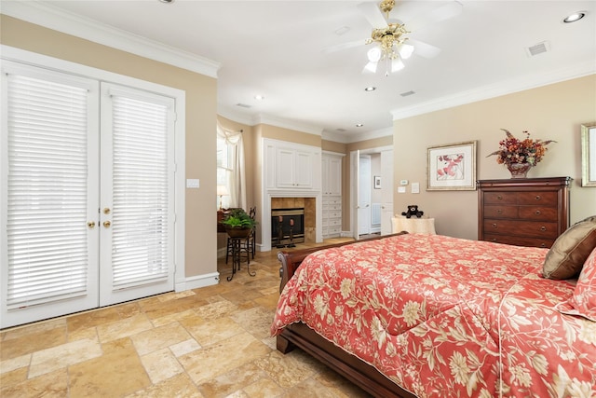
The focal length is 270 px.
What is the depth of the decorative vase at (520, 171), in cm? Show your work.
Opposite edges: (506, 167), (532, 166)
Physical span ≈ 33.4 cm
Span in the image = √((532 - 506)² + (167 - 166)²) = 26 px
Distance from the camera = focal length × physical span / span in the image = 270 × 33.4 / 26 = 346.8 cm
